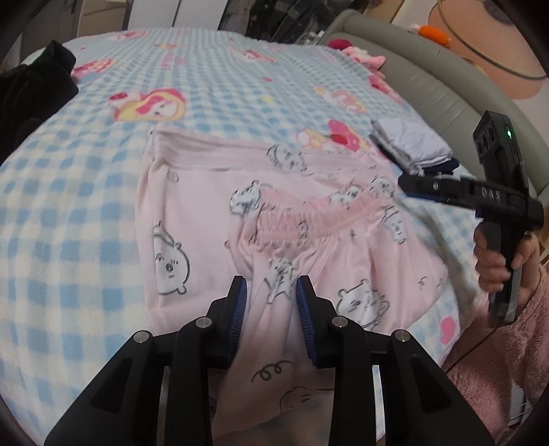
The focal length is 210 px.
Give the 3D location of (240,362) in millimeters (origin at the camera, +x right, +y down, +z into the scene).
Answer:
(-14, 65, 87)

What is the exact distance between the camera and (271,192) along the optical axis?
0.536 ft

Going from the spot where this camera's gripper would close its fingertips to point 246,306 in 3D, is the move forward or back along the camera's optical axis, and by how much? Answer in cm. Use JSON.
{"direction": "back", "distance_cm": 2.3}

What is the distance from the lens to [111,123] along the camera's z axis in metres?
0.161

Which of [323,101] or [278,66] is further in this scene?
[278,66]

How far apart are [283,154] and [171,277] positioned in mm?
155

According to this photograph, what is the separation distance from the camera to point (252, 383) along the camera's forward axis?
0.083 meters

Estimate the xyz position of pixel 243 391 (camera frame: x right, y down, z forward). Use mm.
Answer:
(-13, 79, 79)

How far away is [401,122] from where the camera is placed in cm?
35.9

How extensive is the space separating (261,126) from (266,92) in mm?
139

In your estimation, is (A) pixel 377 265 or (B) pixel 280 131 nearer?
(A) pixel 377 265

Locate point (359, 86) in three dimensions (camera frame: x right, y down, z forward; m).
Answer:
(0.305, -0.477, 0.553)

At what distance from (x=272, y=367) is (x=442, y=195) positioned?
0.190 m

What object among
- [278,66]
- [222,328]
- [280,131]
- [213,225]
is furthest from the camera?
[278,66]

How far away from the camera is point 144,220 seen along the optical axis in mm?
117

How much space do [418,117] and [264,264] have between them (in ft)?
2.757

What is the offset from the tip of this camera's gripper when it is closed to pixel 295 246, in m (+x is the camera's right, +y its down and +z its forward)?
(0.017, -0.022, 0.006)

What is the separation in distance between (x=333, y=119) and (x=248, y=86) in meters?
0.170

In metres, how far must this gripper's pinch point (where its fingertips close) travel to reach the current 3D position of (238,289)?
0.032

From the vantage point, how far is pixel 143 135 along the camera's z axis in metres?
0.156

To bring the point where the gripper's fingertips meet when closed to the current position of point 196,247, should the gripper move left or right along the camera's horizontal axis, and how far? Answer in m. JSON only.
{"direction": "left", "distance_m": 0.043}

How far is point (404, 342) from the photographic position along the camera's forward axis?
0.201 feet

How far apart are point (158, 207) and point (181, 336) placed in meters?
0.083

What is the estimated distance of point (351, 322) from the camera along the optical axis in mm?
76

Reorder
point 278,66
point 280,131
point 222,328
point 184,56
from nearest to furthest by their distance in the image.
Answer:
point 222,328 < point 280,131 < point 184,56 < point 278,66

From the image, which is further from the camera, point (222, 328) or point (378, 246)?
point (378, 246)

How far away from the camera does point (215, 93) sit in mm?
273
